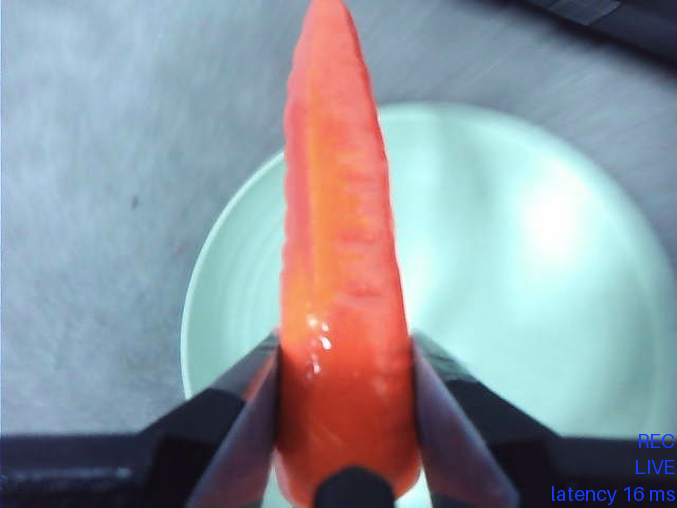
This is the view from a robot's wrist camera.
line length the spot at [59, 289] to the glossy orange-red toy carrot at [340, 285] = 9 inches
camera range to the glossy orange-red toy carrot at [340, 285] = 4 inches
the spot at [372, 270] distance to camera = 5 inches
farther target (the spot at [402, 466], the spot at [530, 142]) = the spot at [530, 142]
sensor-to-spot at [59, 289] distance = 11 inches
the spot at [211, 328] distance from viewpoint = 9 inches
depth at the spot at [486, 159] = 10 inches
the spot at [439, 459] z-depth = 4 inches
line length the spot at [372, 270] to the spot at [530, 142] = 6 inches
